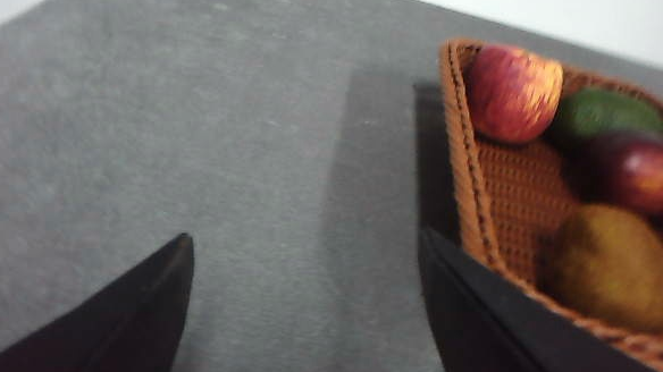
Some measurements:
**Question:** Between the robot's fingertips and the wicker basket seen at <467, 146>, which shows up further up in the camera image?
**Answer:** The wicker basket seen at <467, 146>

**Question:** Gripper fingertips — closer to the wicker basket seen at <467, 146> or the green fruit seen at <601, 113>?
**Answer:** The wicker basket

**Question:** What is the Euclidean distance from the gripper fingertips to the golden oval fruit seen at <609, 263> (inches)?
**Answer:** About 8.0 in

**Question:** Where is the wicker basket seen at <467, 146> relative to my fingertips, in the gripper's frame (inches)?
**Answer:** 3.6 in right, 1.9 in down, 6.8 in forward

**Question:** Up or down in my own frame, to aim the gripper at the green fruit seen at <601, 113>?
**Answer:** Down

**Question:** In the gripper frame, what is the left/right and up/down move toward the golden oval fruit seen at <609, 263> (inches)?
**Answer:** 5.8 in right, 3.3 in down

